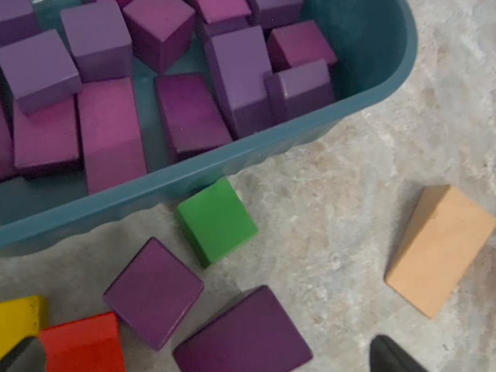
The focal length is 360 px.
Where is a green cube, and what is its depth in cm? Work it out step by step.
Location: (213, 216)
Opposite edges: (190, 237), (243, 205)
Apparent size = sqrt((243 - 190)^2 + (237 - 205)^2) = 62 px
Real size ≈ 2.9 cm
Depth = focal length * real size / apparent size = 360 * 2.9 / 62 = 16.8 cm
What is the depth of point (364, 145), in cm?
21.7
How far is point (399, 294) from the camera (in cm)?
18.4
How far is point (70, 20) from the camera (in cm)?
18.0
